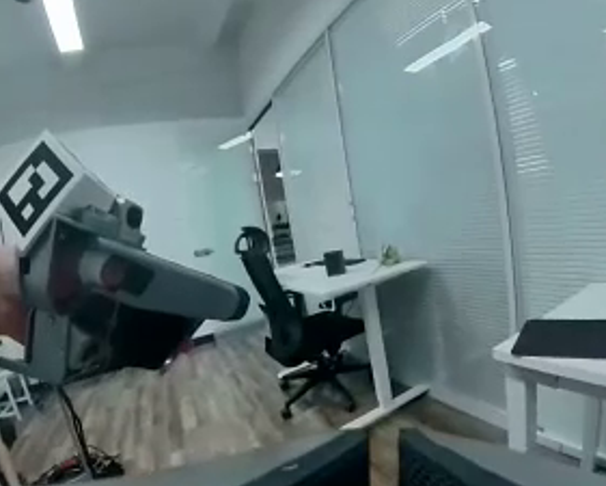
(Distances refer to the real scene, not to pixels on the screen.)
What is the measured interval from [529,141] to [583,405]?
1.082 meters

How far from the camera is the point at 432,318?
1.694m

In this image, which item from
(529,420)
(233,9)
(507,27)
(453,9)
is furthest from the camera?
(233,9)

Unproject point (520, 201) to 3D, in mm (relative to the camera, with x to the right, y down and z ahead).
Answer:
(843, -179, 1097)

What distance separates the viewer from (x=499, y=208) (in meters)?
1.210

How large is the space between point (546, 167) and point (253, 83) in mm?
3855

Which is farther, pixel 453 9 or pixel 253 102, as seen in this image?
pixel 253 102

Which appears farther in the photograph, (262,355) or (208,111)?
(208,111)

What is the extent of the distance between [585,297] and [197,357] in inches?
143.93

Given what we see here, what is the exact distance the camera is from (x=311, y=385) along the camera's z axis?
221.7 cm

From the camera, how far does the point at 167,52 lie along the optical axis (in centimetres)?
423.6

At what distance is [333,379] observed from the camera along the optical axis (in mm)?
2172

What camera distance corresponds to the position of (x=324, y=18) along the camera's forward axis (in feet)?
7.681

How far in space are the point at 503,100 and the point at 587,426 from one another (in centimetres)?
133.4

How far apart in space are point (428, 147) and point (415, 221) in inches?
16.12

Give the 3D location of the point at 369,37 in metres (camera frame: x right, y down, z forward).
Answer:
(0.361, -1.305, 1.886)

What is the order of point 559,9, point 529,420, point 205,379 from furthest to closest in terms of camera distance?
point 205,379 → point 559,9 → point 529,420

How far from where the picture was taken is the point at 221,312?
221 mm

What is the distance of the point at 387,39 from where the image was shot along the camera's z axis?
1738 millimetres

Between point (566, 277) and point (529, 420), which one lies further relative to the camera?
point (566, 277)

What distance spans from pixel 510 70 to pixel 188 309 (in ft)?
4.620

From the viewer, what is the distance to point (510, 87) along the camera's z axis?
1.066m

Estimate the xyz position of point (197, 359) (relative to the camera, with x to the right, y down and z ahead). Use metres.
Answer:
(-1.192, 1.243, 3.526)
